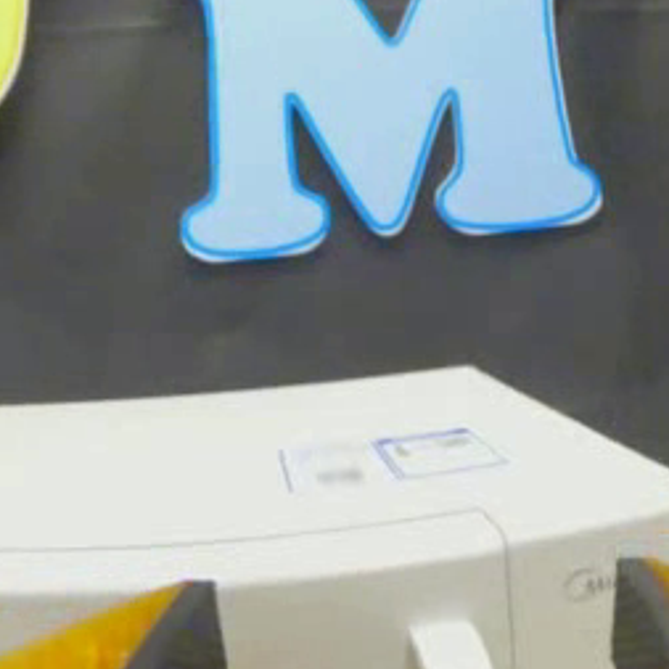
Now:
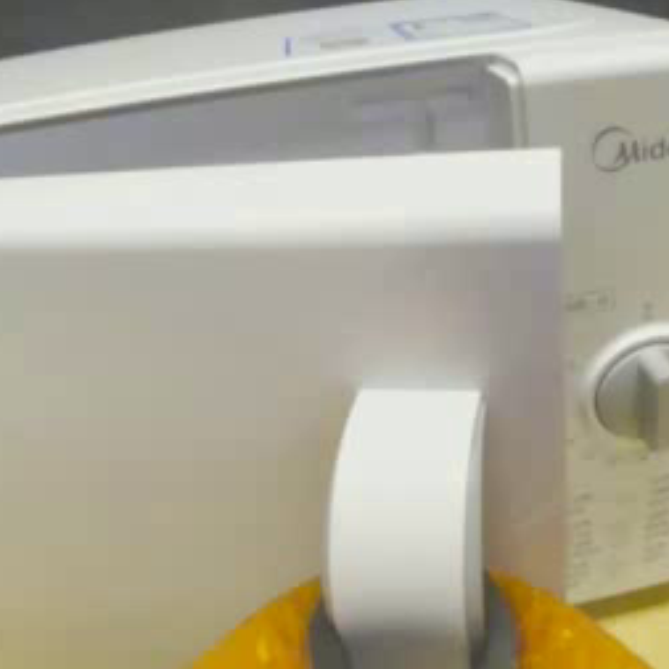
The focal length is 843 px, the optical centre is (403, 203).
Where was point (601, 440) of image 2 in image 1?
out of view
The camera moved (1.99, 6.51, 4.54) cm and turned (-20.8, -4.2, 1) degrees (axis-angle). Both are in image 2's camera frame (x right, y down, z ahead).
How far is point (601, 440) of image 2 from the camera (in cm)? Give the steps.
In image 1: out of view, so can't triangulate
Estimated depth ≈ 28.3 cm
